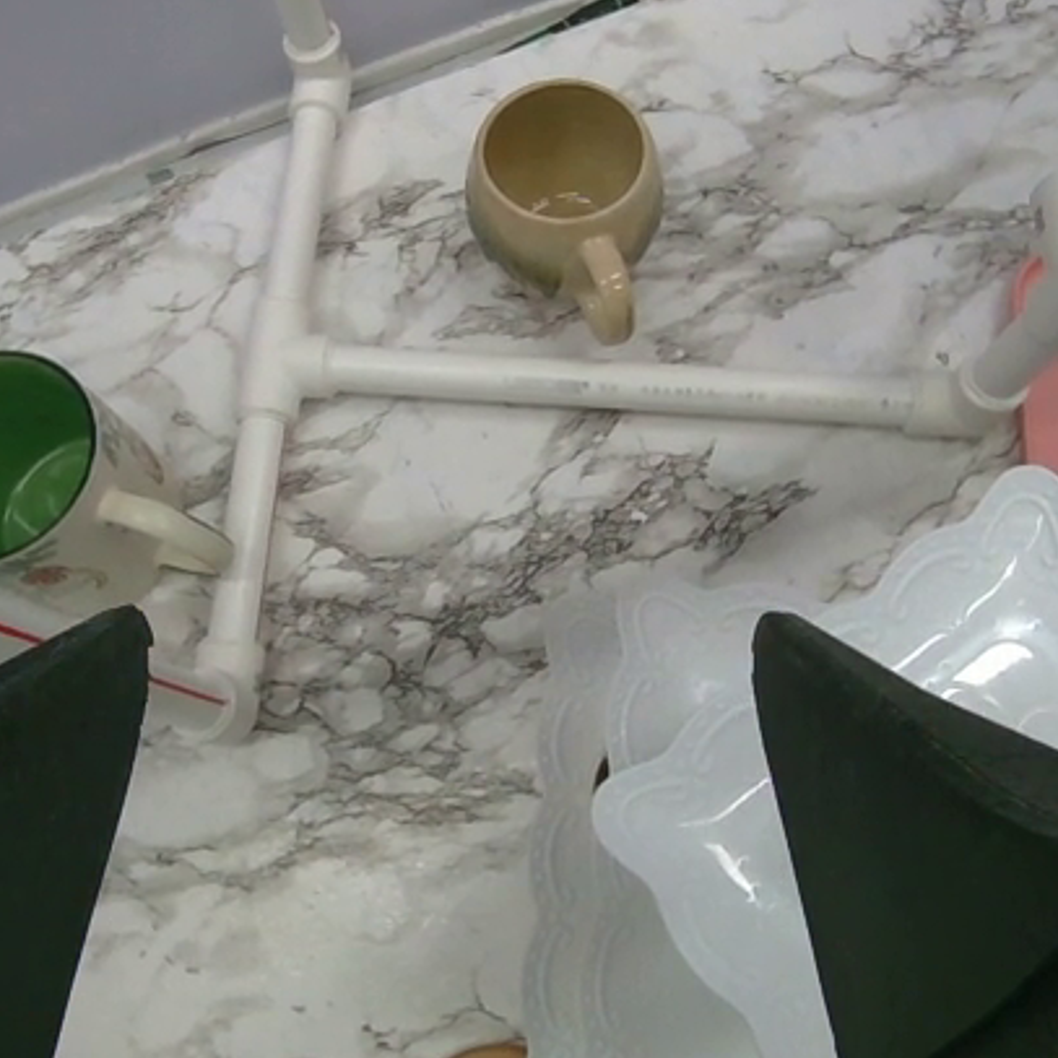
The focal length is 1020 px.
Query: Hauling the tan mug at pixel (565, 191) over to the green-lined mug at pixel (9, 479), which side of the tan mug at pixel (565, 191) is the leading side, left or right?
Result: left
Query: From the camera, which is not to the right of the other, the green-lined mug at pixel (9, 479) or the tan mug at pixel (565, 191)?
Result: the green-lined mug
